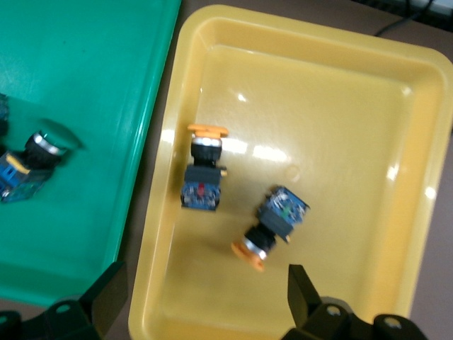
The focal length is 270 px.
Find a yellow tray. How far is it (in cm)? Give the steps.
Location: (396, 128)
Endpoints: (154, 168), (431, 218)
Size in pixels = sqrt((431 - 154)^2 + (218 - 168)^2) = 281 px
True size ≈ 26.7 cm
Distance from the camera = focal length * true size / size in pixels = 270 * 26.7 / 281 = 25.7 cm
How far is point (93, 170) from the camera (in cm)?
27.4
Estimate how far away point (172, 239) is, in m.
0.28
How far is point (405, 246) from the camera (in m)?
0.27
